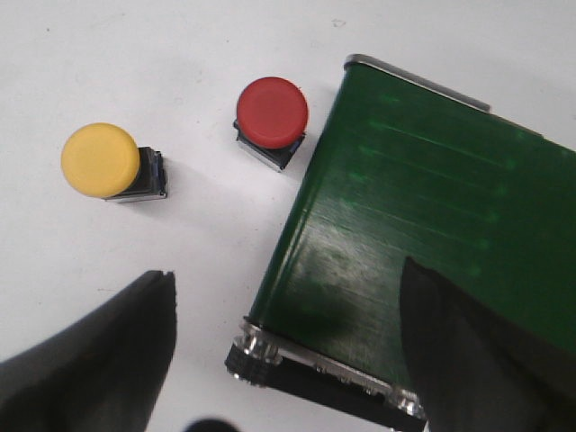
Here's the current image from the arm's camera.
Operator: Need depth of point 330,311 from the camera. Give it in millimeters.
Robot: 228 millimeters.
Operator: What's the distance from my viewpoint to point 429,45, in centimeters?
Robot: 32 centimeters.
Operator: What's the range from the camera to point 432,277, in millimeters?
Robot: 107 millimeters.
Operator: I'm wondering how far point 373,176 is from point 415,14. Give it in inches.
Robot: 6 inches.
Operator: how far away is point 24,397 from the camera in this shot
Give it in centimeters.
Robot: 6 centimeters.
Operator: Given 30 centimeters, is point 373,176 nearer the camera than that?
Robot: Yes.
